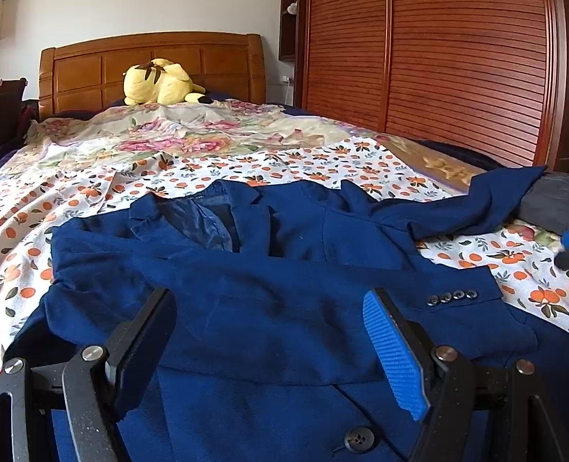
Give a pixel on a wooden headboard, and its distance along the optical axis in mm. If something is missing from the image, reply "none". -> [118, 67], 1349mm
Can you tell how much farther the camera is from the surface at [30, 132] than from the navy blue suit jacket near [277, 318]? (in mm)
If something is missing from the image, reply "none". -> Approximately 699mm
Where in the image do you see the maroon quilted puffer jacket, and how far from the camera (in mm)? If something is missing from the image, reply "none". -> none
